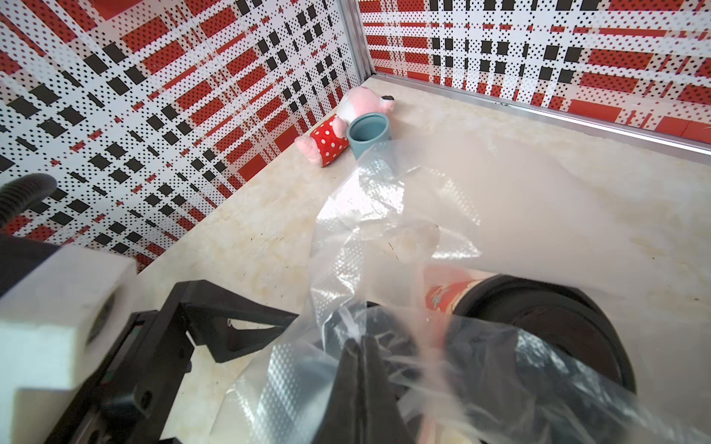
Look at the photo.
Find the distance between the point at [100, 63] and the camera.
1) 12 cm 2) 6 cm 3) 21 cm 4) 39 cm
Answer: 4
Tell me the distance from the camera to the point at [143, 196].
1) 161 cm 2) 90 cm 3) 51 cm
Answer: 3
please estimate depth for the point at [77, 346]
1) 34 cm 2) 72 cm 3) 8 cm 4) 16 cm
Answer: 3
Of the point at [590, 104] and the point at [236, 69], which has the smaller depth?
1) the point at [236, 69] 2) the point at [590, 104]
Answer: 2
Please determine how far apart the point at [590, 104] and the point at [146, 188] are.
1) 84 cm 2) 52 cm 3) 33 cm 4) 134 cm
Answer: 1
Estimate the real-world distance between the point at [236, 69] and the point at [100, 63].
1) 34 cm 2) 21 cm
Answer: 2
